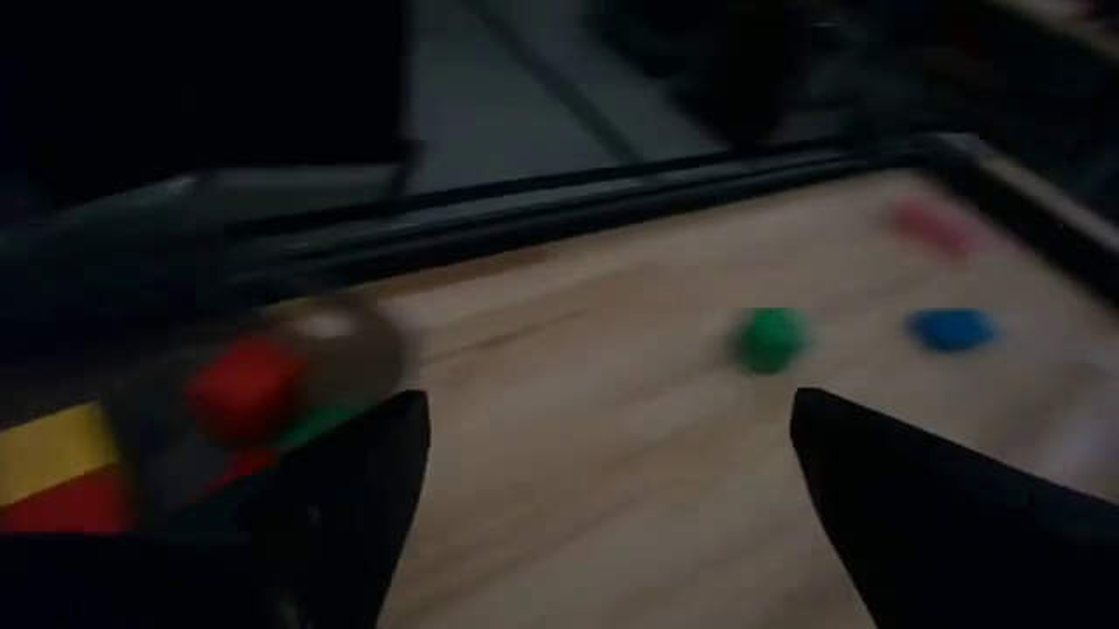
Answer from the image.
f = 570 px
estimated width of the small green cube at (771, 339): 4.3 cm
